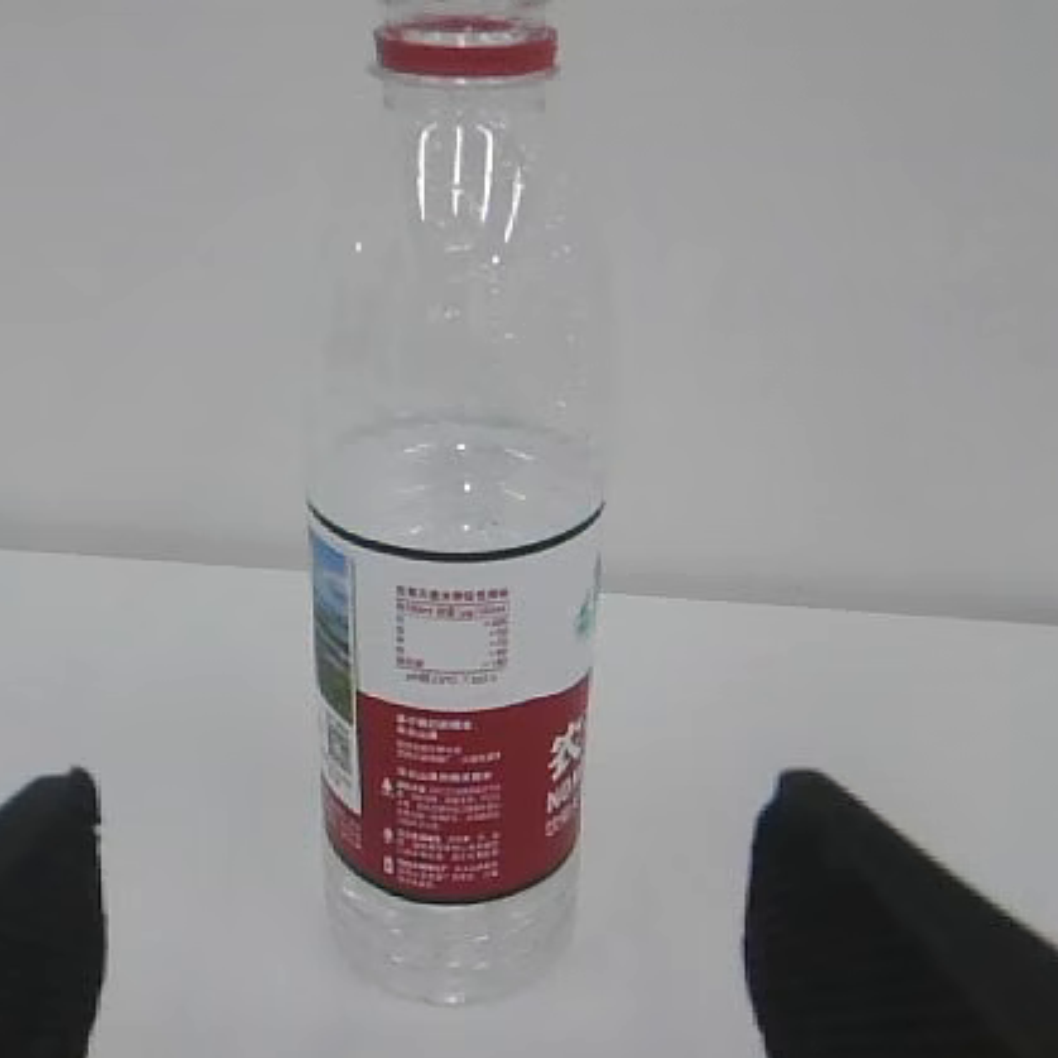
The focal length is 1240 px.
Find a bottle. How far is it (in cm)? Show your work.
Location: (455, 460)
Edge pixels: (308, 495), (601, 507)
Size in pixels = √((601 - 308)² + (507 - 495)²) = 293 px
True size ≈ 5.7 cm
Distance from the camera = focal length · true size / size in pixels = 1240 · 5.7 / 293 = 24.1 cm
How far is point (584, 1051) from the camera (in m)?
0.280
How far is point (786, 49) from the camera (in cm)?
36.7
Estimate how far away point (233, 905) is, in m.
0.320
